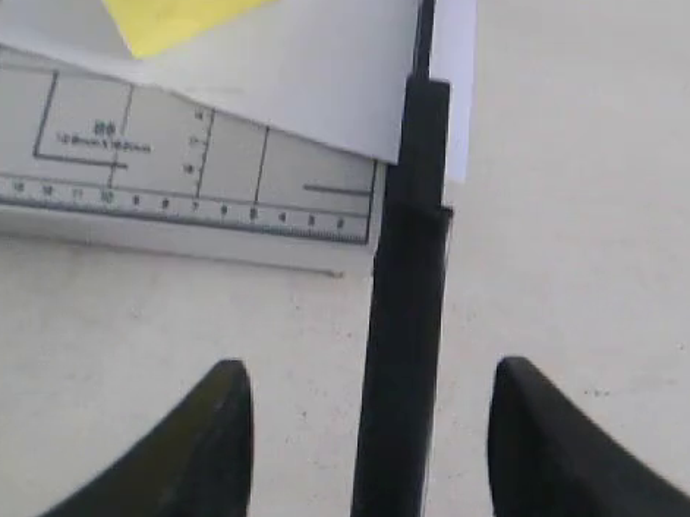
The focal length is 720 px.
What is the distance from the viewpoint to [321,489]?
0.266 meters

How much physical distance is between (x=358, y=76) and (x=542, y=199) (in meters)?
0.092

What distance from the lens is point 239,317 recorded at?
283 millimetres

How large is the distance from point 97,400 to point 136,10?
14.1 cm

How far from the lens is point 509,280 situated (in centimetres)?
28.4

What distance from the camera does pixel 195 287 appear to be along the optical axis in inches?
11.27

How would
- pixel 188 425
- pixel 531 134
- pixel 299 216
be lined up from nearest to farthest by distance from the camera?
pixel 188 425 < pixel 299 216 < pixel 531 134

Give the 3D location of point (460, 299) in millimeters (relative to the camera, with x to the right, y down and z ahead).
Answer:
(45, 16, 282)

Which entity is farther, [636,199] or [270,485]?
[636,199]

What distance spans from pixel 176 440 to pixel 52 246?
0.224 m

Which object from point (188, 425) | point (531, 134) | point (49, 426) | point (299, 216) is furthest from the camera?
point (531, 134)

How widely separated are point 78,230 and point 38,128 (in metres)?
0.039

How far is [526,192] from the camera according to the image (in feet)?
0.959

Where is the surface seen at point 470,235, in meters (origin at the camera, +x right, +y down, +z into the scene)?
(0.051, -0.009, 0.289)

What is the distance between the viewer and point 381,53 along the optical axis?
0.266 m

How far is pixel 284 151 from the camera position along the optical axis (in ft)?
0.846

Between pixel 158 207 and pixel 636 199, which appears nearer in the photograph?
pixel 158 207

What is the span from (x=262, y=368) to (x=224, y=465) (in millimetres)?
180

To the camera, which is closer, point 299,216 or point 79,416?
point 299,216

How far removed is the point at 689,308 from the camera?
10.98 inches

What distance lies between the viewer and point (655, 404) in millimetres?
270

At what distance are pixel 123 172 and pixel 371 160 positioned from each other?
8.7 cm

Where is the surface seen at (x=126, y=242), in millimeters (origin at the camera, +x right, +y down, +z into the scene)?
(-82, -6, 276)
